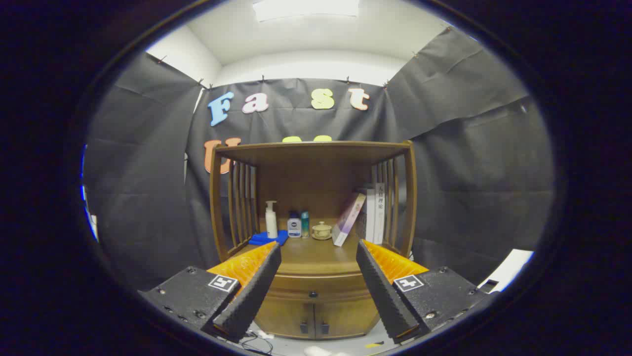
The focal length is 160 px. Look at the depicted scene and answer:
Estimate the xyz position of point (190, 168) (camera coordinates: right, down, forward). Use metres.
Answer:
(-1.013, -0.107, 0.918)

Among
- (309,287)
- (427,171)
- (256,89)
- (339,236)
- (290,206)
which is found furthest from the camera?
(256,89)

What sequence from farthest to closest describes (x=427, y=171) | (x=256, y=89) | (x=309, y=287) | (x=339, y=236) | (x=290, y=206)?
(x=256, y=89) > (x=427, y=171) > (x=290, y=206) > (x=339, y=236) > (x=309, y=287)

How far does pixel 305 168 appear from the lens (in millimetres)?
714

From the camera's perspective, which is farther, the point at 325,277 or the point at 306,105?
the point at 306,105

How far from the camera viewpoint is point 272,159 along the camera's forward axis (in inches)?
21.80

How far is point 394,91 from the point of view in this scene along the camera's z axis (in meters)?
1.147

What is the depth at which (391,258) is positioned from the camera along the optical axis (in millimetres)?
100

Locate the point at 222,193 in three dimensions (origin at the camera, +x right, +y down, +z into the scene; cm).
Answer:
(-67.6, 10.5, 94.2)

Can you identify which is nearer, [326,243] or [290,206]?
[326,243]

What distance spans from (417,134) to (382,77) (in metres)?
1.037

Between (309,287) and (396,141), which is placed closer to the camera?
(309,287)

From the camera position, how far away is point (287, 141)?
1.107 metres

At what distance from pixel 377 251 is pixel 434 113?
109.4cm

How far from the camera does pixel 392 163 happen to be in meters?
0.528

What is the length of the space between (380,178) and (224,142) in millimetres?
1105

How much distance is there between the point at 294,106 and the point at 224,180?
847 millimetres

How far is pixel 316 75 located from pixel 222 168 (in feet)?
4.224

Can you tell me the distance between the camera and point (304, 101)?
1.160m

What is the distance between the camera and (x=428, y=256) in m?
0.757

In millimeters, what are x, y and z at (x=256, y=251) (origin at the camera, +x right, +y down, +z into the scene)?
(-55, 71, 116)

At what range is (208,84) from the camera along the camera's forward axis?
1.017m

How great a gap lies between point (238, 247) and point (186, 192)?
2.869 feet
